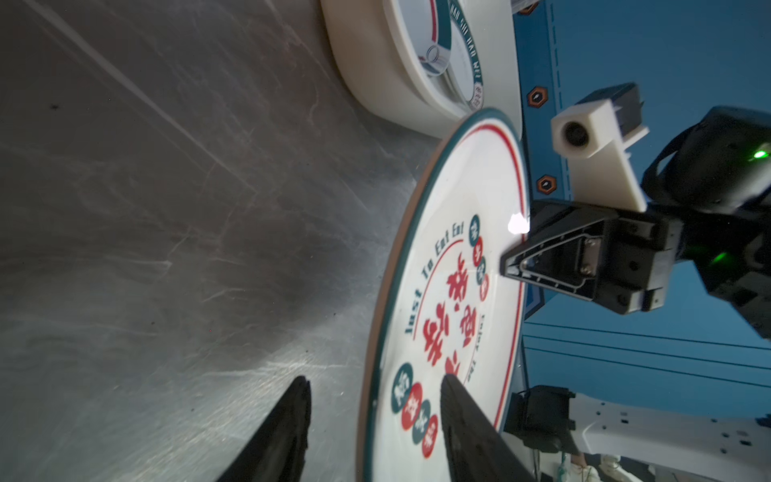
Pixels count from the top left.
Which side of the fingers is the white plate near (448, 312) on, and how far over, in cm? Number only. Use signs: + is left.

-4.1

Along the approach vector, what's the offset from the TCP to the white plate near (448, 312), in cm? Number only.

5.2

